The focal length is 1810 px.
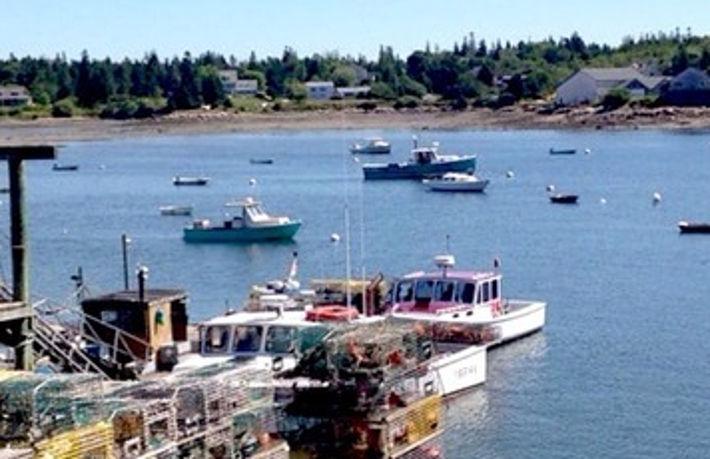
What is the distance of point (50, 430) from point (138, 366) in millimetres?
21754

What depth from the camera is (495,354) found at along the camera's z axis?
5440 centimetres

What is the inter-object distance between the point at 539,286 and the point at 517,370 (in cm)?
2110

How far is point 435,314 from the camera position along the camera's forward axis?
5500cm

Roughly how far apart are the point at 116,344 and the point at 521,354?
18894mm

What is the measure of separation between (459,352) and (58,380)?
33.6 m

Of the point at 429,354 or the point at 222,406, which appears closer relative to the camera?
the point at 222,406

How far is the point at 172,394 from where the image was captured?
1627 centimetres

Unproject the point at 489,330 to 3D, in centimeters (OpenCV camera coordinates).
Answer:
(406, 304, 5478)

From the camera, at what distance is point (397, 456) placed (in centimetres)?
2003

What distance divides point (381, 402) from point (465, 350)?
29.3 metres

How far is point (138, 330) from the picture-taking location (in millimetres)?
40019

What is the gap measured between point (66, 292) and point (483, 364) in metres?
22.5

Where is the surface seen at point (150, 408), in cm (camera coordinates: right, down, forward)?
(-177, 155, 1557)

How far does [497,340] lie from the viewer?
55129 millimetres

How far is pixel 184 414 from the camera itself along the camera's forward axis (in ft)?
54.2

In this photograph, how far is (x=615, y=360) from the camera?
174ft

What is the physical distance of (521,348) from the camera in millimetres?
55659

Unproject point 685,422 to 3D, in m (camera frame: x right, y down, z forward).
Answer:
(7.80, 4.56, 43.09)
